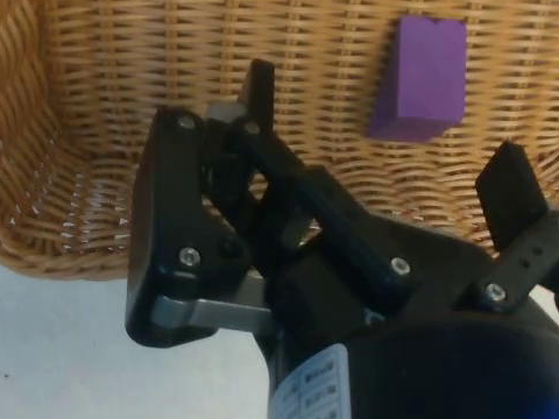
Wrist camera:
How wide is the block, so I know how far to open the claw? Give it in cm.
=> 3.5 cm
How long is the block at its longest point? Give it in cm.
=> 5.4 cm
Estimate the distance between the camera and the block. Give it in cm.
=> 28.9 cm
